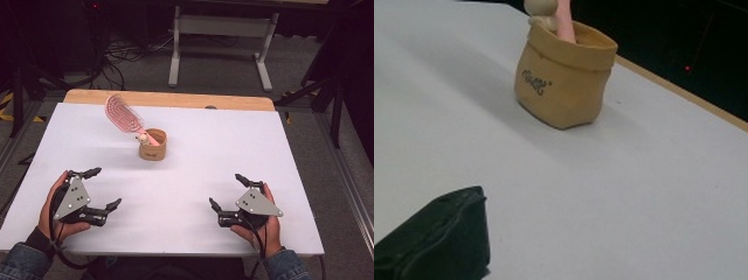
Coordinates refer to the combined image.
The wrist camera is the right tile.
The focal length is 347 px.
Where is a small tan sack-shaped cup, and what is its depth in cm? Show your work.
Location: (565, 73)
Endpoints: (520, 61), (605, 86)
Span in pixels = sqrt((605 - 520)**2 + (86 - 61)**2) = 89 px
True span ~ 7.8 cm
Distance = focal length * true span / span in pixels = 347 * 7.8 / 89 = 30.4 cm
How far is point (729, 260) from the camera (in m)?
0.231
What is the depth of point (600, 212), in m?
0.234
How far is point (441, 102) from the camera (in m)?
0.293
